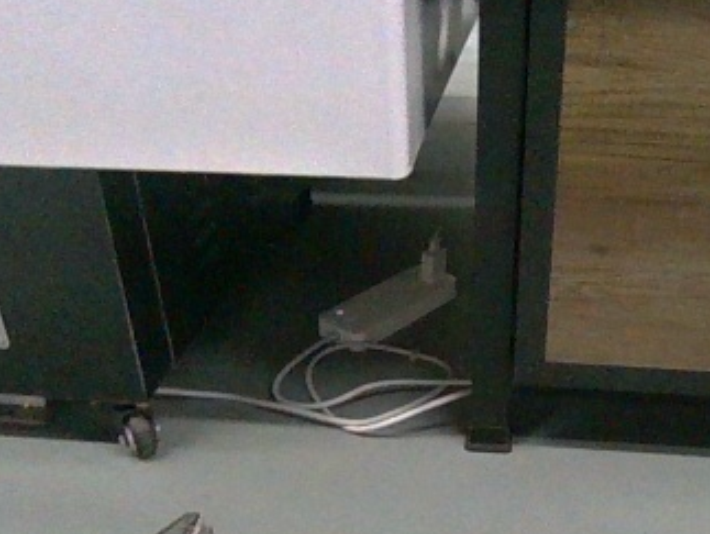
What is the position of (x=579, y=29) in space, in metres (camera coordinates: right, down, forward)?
(0.200, -0.210, 0.784)

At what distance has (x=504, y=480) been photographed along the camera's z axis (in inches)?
36.61

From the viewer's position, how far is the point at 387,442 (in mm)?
1006

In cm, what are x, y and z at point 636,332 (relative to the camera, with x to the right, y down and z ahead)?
(29.7, 6.9, 89.8)

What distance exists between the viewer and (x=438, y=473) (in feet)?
3.12

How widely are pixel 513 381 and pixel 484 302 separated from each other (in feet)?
0.34

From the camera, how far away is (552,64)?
79.0 cm

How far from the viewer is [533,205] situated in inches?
33.33

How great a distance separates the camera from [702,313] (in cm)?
87.1

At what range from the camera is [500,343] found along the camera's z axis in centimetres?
92.1

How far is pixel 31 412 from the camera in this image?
41.74 inches

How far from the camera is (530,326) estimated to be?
0.91m

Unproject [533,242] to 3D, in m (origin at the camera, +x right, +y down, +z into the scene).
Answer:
(0.177, -0.024, 0.865)
